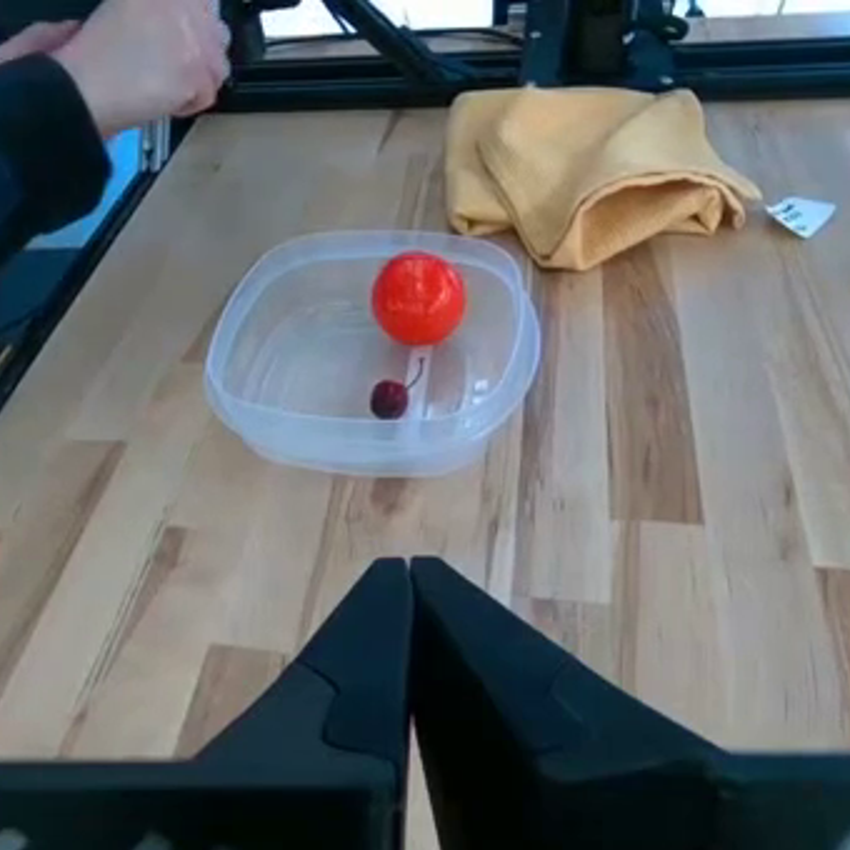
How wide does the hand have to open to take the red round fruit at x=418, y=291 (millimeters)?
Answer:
Something like 51 millimeters.
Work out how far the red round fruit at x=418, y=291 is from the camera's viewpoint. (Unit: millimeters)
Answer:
Roughly 456 millimeters.
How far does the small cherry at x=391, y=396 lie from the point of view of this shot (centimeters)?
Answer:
Estimated at 44.9 centimeters.
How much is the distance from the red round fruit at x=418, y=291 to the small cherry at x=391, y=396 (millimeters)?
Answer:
roughly 62 millimeters
